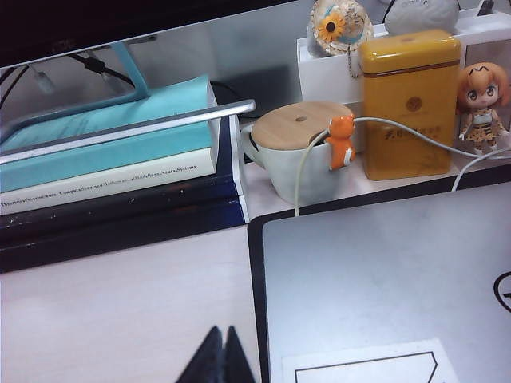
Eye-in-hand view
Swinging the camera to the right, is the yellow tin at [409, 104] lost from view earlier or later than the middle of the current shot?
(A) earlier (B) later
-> (B)
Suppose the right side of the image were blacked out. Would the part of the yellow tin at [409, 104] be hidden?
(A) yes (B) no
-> (A)
